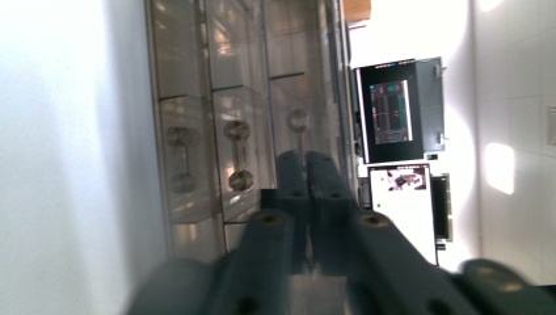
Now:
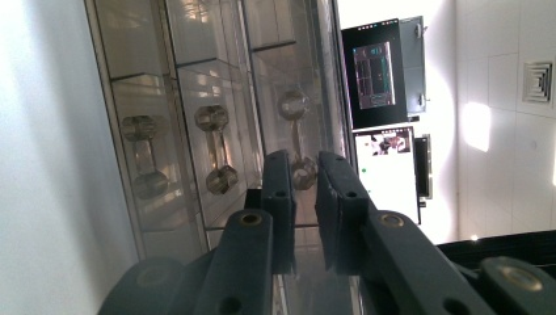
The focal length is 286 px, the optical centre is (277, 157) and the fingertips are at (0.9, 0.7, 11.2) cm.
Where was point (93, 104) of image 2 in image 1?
[145, 117]
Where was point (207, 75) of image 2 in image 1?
[235, 98]
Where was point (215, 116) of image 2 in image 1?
[240, 129]
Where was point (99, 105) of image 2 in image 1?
[149, 118]
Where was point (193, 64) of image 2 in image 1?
[224, 90]
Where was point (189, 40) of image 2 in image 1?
[222, 70]
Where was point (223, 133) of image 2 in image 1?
[245, 144]
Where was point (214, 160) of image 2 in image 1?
[236, 165]
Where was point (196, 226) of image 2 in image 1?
[216, 220]
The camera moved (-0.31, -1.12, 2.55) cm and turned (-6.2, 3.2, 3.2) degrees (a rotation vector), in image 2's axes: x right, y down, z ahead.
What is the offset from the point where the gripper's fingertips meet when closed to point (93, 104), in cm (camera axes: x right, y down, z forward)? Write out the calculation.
Match in image 1: (145, 117)
Lens distortion: small
Without the rotation = (145, 117) rotated by (6.2, -3.2, -3.2) degrees = (119, 92)
Parallax in x = 119 − 93 = 26 px
Pixels from centre = 119 − 277 = -158 px
Depth = (focal length × move right − pixels from centre × move ahead) ÷ parallax = (286 × (-0.31) − (-158) × 2.55) ÷ 26 = (-88.66 − (-402.9)) ÷ 26 = 314.24 ÷ 26 = 12.1 cm
Right of the camera = (x − centre x) × depth ÷ focal length = (93 − 277) × 12.1 ÷ 286 = -7.8 cm
Down from the camera = (y − centre y) × depth ÷ focal length = (104 − 157) × 12.1 ÷ 286 = -2.2 cm
From the fingertips = (right, down, depth) − fingertips = (-7.8, -2.2, 12.1) − (0.9, 0.7, 11.2) = (-8.7, -2.9, 0.9) cm
Between the fingers? no
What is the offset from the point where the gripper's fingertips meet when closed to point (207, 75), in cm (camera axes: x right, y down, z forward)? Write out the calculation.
Match in image 1: (235, 98)
Lens distortion: small
Without the rotation = (235, 98) rotated by (6.2, -3.2, -3.2) degrees = (213, 67)
Parallax in y = 67 − 75 = -8 px, too small to triangulate
Depth ≈ 11.9 cm
Right of the camera = (x − centre x) × depth ÷ focal length = (207 − 277) × 11.9 ÷ 286 = -2.9 cm
Down from the camera = (y − centre y) × depth ÷ focal length = (75 − 157) × 11.9 ÷ 286 = -3.4 cm
From the fingertips = (right, down, depth) − fingertips = (-2.9, -3.4, 11.9) − (0.9, 0.7, 11.2) = (-3.8, -4.1, 0.7) cm
Between the fingers? no
